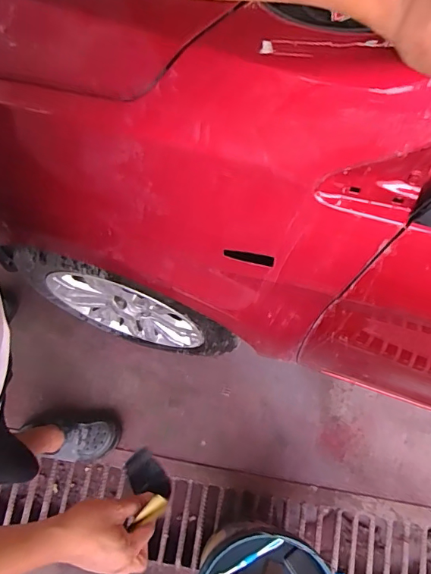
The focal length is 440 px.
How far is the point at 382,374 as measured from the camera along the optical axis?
0.95 metres

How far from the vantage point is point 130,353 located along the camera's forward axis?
1.39m

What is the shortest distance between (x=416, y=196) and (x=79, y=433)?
1.05 m

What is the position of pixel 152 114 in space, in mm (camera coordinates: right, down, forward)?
(-76, -201, 537)

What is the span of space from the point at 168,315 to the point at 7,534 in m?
0.62

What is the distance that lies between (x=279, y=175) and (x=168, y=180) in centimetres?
14.4

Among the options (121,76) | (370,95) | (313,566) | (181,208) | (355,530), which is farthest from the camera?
(355,530)

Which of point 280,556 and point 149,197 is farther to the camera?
point 280,556

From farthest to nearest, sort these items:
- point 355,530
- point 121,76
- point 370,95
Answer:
1. point 355,530
2. point 121,76
3. point 370,95

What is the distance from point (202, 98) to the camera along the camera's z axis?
508 millimetres

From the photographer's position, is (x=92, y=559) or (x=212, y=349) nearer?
(x=92, y=559)

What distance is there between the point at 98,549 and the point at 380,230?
0.50 metres

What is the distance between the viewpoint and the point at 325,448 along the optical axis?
133.7cm

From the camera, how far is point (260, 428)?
1.35 m

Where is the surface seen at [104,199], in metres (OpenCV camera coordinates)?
(-0.163, -0.125, 0.649)

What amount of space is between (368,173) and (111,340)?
42.11 inches

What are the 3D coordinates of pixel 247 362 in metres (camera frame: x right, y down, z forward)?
(0.101, 0.243, 1.417)

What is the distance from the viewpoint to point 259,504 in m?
1.32

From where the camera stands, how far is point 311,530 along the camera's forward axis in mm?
1313

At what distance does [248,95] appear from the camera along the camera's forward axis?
490 millimetres

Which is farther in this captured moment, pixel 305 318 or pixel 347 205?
pixel 305 318

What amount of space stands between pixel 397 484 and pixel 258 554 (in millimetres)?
557

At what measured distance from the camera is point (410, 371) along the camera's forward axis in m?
0.93
